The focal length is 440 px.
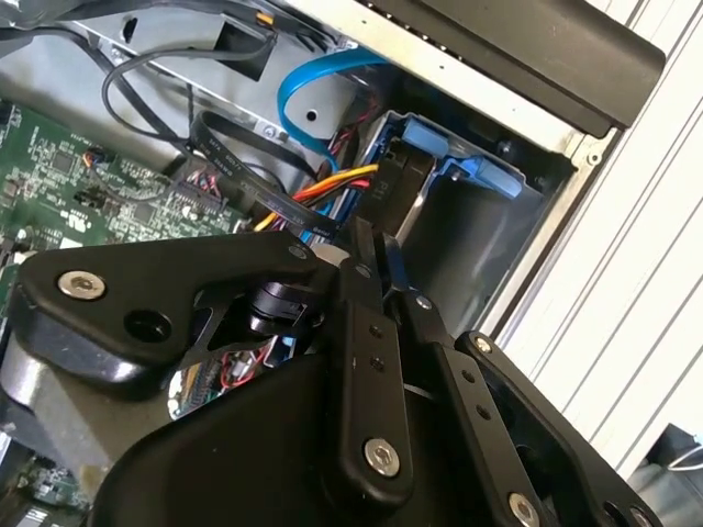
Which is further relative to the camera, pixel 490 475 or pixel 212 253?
pixel 212 253

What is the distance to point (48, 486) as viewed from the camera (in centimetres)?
33.9

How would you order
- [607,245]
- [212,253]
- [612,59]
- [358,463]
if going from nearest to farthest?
[358,463], [212,253], [612,59], [607,245]

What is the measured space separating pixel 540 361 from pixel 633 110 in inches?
10.63

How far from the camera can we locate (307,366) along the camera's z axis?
0.279 feet

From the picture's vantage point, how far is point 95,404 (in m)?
0.063

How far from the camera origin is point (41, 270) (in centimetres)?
6.7

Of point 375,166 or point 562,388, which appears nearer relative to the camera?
point 375,166

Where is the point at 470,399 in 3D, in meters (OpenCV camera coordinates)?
(0.023, 0.026, 0.084)

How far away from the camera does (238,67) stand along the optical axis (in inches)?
7.90

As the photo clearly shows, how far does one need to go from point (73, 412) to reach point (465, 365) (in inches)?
2.89

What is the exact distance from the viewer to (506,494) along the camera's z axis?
0.213 feet

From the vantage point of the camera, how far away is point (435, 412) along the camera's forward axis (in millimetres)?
87

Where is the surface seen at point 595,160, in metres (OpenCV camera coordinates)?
(0.086, -0.036, 0.150)

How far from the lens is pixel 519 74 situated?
142 mm

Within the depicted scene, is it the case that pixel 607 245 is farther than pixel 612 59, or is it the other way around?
pixel 607 245

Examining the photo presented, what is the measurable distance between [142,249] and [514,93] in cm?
12.5

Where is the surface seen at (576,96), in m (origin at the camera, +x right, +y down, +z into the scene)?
(0.075, -0.056, 0.144)

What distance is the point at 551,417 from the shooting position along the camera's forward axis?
9.5cm

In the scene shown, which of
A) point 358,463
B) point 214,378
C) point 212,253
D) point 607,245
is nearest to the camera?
point 358,463

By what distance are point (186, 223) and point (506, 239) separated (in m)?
0.211

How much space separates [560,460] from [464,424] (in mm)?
25

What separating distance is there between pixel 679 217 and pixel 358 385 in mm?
380
